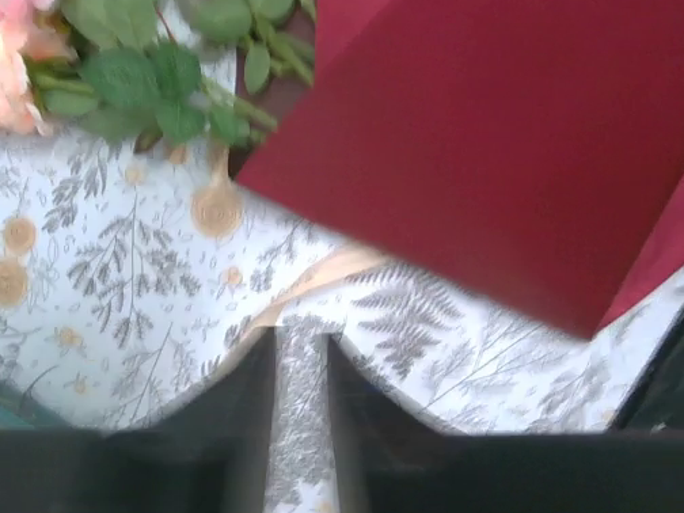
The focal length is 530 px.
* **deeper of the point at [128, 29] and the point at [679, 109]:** point at [128, 29]
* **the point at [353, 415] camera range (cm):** 8.6
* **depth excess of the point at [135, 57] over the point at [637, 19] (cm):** 11.4
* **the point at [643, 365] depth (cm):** 40.0
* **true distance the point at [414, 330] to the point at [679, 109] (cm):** 21.8
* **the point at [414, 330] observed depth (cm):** 40.0
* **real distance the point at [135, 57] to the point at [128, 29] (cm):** 2.1
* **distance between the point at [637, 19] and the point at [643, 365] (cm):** 27.3
